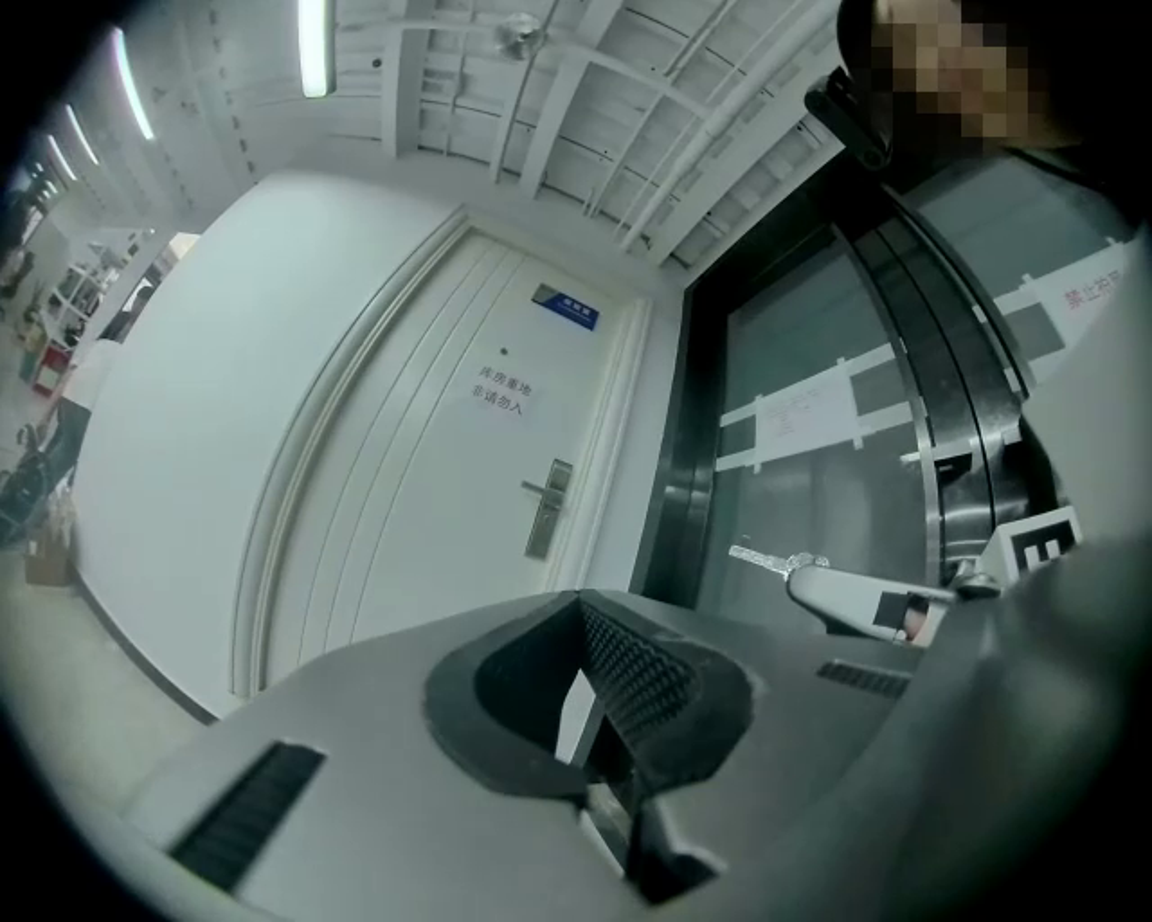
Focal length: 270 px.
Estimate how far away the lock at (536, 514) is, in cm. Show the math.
Real size ~ 31.1 cm
Opposite edges: (526, 553), (551, 463)
Apparent size = sqrt((551 - 526)**2 + (553 - 463)**2) = 93 px
Distance from the camera = focal length * real size / apparent size = 270 * 31.1 / 93 = 90.3 cm
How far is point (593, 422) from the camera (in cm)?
101.5
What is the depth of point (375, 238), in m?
0.782
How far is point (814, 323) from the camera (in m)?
0.682
